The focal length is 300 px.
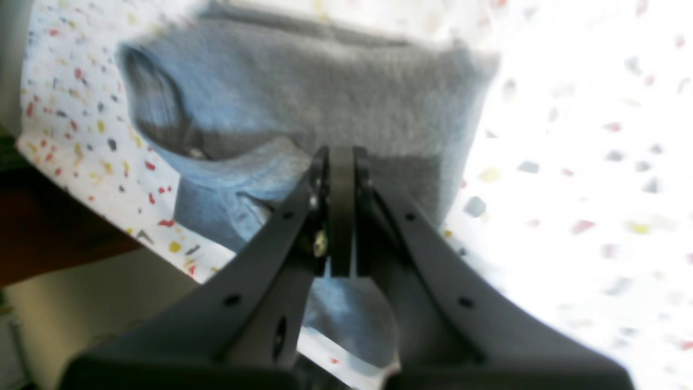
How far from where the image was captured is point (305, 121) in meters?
0.198

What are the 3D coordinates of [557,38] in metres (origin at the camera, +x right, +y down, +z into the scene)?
(0.115, -0.085, 0.160)

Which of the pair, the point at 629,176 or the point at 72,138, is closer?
the point at 629,176

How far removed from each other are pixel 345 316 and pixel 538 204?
14.9 centimetres

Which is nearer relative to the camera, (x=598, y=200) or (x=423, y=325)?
(x=423, y=325)

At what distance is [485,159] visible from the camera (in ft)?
0.604

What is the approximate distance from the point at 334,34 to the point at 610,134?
171 millimetres

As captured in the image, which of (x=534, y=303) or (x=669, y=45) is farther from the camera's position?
(x=534, y=303)

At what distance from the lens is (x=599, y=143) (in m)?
0.162

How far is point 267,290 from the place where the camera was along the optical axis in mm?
61

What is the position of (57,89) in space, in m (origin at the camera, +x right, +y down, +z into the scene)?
(-0.338, -0.124, 0.341)

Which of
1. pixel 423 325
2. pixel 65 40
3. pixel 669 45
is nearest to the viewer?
pixel 423 325

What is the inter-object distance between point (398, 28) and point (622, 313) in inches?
8.59

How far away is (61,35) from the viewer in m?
0.317

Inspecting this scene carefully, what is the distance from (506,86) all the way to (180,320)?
7.57 inches

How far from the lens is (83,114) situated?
332mm

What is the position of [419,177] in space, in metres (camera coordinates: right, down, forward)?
(0.046, -0.011, 0.187)

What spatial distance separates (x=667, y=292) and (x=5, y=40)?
68.3 cm

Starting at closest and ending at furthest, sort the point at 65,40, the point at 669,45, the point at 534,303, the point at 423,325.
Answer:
the point at 423,325, the point at 669,45, the point at 534,303, the point at 65,40

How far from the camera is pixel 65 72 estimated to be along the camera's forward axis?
1.077ft

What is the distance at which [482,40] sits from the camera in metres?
0.174

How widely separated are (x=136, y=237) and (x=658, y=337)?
0.438 m

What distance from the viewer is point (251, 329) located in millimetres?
55
